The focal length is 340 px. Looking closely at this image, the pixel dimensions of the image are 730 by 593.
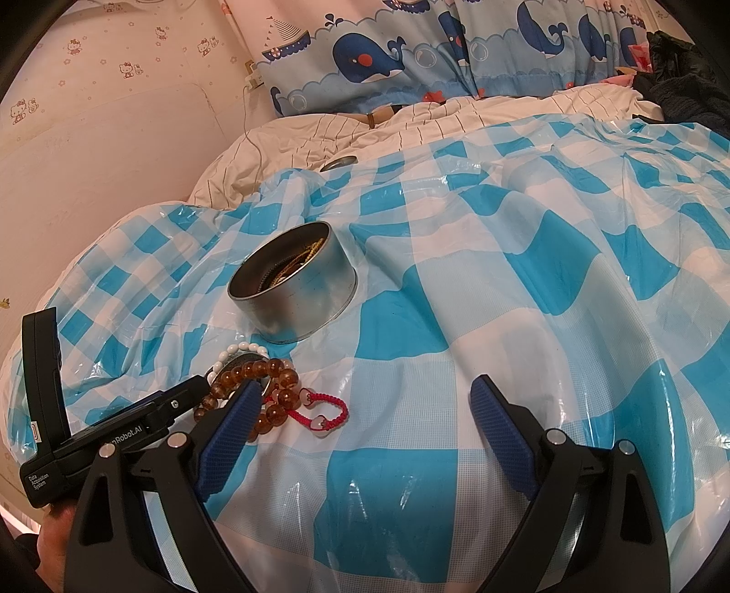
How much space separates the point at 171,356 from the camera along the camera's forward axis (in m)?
0.25

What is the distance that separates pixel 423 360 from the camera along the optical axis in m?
0.14

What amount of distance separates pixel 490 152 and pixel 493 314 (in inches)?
13.80

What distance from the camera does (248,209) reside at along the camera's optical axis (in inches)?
22.03

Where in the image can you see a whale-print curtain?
(411, 55)

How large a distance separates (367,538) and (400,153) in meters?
0.61

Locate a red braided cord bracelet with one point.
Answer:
[326,406]

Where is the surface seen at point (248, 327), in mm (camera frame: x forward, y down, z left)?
(240, 19, 107)

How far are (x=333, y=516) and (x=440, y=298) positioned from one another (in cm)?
11.8

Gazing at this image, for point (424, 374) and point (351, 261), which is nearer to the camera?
point (424, 374)

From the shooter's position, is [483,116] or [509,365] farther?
[483,116]

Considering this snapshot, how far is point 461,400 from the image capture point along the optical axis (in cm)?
11.6

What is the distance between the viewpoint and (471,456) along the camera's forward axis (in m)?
0.10

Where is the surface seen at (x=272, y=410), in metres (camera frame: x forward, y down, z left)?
(0.145, 0.059, 0.053)

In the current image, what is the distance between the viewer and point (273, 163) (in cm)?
77.7

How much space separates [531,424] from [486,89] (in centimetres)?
103.1

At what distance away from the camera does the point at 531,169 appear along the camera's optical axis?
18.7 cm

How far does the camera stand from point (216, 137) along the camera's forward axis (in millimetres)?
965

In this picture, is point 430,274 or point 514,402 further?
point 430,274
